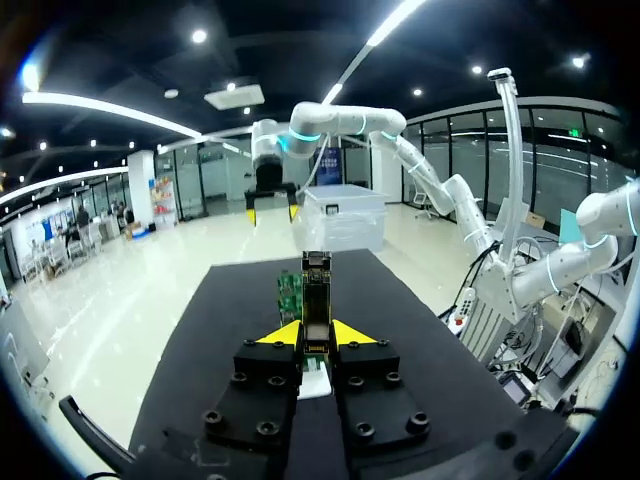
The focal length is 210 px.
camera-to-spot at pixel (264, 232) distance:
3.83m
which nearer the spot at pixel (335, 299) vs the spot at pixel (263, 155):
The spot at pixel (263, 155)
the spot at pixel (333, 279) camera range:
0.70m
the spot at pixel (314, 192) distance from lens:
3.07m
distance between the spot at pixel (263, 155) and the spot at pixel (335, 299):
0.44m
